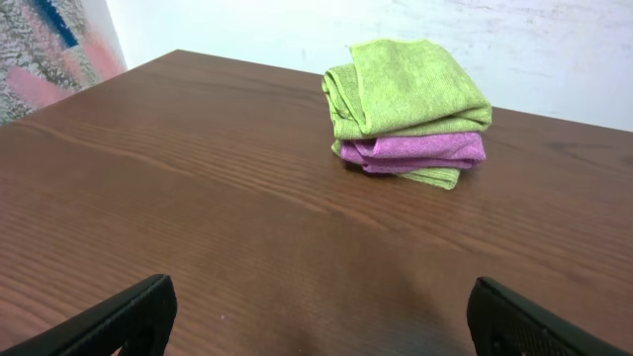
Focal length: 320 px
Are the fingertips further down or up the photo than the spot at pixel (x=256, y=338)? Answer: Up.
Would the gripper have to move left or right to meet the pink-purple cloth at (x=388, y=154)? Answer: Right.
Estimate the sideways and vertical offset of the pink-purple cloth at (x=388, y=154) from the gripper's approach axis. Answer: Right by 2.7 in, down by 1.9 in.
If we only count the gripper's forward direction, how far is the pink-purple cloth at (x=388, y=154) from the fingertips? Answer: About 9.1 in.
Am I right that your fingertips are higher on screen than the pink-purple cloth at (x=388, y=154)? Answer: No.
